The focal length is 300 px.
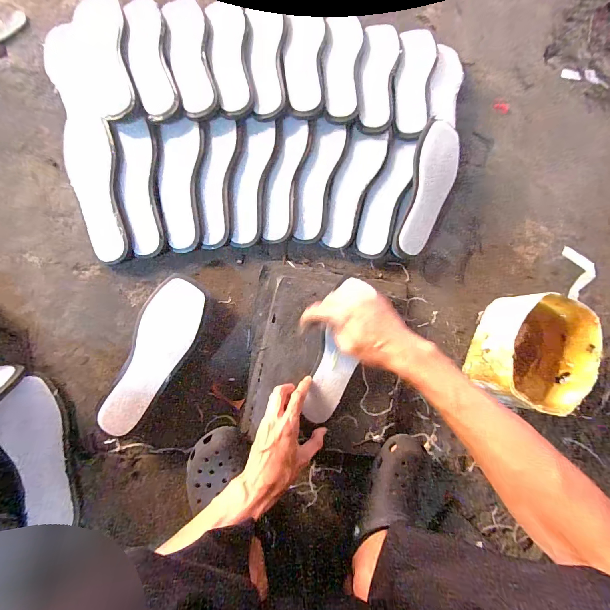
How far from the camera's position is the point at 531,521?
28.6cm

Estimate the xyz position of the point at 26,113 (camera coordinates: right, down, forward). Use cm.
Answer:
(-49.9, -34.2, 54.0)

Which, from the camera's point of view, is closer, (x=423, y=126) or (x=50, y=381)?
(x=50, y=381)

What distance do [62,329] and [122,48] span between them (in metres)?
0.49

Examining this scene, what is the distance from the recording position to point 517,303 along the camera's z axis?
51.2 centimetres

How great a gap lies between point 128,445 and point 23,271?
33.9 centimetres

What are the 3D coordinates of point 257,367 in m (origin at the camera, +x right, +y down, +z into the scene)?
(-0.081, 0.106, 0.513)

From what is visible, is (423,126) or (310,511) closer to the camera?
(310,511)

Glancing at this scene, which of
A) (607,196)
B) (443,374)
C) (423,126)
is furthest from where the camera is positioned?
(607,196)

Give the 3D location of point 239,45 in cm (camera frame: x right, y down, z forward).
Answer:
(-11.9, -46.9, 54.6)

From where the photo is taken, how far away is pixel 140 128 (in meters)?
0.51

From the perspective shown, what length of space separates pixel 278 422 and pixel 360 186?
43.2 cm

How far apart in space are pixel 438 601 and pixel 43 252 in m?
0.86

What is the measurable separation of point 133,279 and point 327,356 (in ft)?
1.19

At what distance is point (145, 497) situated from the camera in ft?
1.59

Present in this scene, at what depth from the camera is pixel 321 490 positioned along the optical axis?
0.50 meters

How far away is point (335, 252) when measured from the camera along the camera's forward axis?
22.59 inches

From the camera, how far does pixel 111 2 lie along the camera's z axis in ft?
1.76

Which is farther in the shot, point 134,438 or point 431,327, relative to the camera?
point 431,327

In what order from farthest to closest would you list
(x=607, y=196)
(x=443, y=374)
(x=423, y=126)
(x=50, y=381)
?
(x=607, y=196), (x=423, y=126), (x=50, y=381), (x=443, y=374)

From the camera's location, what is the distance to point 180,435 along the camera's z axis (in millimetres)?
509

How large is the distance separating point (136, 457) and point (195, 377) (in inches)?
5.97

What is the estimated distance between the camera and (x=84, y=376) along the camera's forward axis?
1.655 feet
